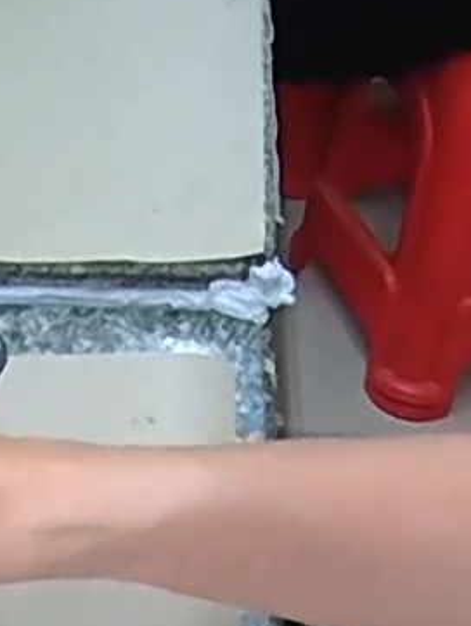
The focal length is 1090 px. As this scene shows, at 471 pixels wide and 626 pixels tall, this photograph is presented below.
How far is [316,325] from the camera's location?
1563mm

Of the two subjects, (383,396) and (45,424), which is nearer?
(45,424)

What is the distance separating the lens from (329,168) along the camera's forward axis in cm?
151.3

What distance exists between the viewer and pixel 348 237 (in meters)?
1.435

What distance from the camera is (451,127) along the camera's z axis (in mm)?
1278

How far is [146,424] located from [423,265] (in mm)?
923

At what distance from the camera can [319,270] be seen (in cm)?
152.3

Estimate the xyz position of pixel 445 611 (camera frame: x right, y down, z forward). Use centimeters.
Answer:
(6.1, 8.7, 33.4)

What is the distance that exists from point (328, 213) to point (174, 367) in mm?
1044

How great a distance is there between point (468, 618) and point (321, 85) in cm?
111.0

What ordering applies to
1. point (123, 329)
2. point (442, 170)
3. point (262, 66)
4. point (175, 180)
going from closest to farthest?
1. point (123, 329)
2. point (175, 180)
3. point (262, 66)
4. point (442, 170)

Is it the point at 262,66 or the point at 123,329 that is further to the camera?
the point at 262,66

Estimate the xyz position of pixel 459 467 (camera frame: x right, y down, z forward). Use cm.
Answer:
(6.6, 4.6, 33.4)

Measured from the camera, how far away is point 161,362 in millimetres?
467

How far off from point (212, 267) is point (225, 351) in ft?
0.140

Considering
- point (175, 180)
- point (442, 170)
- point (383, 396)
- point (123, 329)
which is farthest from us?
point (383, 396)

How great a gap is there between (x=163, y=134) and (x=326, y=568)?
332 mm

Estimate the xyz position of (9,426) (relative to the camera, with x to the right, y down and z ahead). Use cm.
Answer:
(-9.3, 4.7, 44.4)

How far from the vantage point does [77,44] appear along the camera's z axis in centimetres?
62.7

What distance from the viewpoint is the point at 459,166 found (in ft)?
4.232

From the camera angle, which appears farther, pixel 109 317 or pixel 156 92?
pixel 156 92

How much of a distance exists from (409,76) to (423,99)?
0.101 feet

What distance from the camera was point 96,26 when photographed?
641 mm
